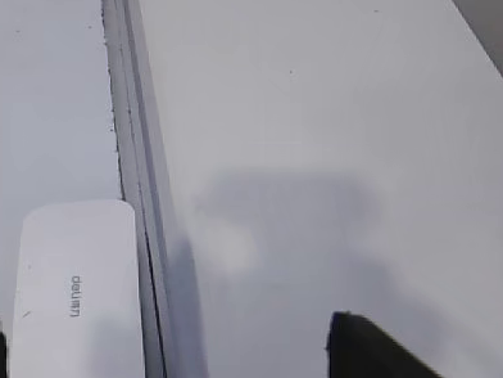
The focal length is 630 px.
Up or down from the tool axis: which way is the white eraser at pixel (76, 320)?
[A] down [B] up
[A] down
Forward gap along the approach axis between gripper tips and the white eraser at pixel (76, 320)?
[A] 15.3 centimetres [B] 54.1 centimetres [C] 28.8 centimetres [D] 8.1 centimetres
[A] 15.3 centimetres
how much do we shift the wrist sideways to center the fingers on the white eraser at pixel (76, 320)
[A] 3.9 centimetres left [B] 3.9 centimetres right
[A] 3.9 centimetres left
